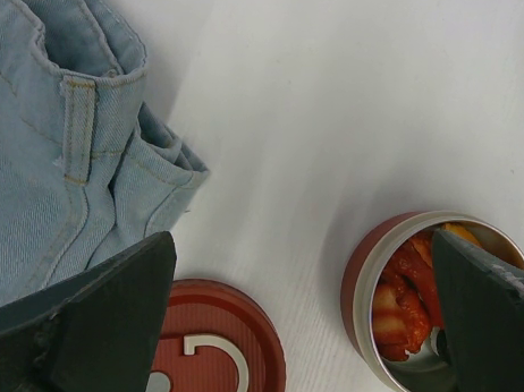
Do we move right or left to line up with the red lid?
(A) right
(B) left
B
